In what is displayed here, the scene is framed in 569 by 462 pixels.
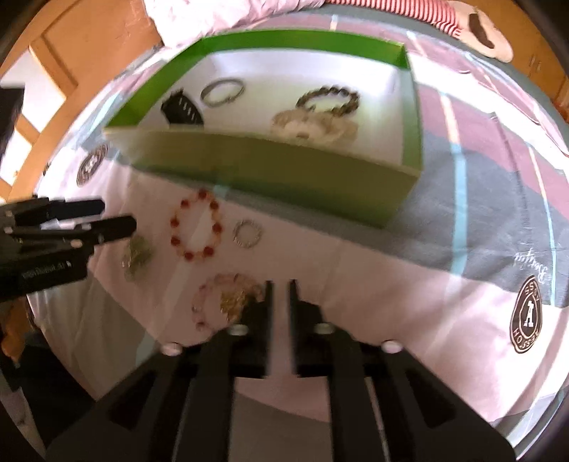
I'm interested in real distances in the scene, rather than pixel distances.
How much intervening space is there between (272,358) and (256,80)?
32.0cm

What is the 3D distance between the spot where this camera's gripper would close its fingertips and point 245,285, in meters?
0.037

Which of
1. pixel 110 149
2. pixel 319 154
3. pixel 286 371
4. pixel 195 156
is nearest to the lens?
pixel 319 154

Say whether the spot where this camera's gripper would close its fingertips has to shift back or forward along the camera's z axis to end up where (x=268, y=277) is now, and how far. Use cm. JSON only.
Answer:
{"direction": "forward", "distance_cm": 2.7}

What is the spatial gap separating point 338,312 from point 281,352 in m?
0.048

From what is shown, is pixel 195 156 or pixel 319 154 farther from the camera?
pixel 195 156

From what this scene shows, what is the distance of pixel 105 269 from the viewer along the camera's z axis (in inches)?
6.99

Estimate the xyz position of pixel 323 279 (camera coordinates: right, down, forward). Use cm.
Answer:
(3.0, 3.4, 15.0)

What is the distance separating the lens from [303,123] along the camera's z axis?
5.95 inches

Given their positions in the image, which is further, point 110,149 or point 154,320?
point 110,149

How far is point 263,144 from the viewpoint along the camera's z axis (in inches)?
4.53

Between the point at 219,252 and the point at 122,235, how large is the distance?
0.263 ft

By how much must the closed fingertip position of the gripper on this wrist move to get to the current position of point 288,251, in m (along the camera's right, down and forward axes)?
(0.004, -0.022, 0.032)

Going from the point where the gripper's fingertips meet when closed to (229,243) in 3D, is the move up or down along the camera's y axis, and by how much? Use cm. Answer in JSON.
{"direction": "up", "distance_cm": 2.7}

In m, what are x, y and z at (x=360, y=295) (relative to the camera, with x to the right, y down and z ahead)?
(0.056, 0.045, 0.142)

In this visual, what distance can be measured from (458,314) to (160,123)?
0.380 m

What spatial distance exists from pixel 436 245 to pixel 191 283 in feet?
0.656

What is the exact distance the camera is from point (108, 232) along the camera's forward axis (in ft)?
0.393

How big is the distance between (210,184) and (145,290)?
11.4cm

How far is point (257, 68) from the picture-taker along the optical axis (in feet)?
0.833

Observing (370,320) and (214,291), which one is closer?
(370,320)

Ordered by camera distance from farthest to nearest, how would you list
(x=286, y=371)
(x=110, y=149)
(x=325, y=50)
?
(x=110, y=149), (x=325, y=50), (x=286, y=371)

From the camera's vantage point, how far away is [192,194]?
191 mm

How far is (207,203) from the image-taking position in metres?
0.185

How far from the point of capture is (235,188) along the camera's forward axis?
0.605 ft

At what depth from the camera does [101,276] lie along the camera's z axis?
0.175 meters

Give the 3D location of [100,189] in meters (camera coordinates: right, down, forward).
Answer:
(-0.252, -0.058, 0.223)
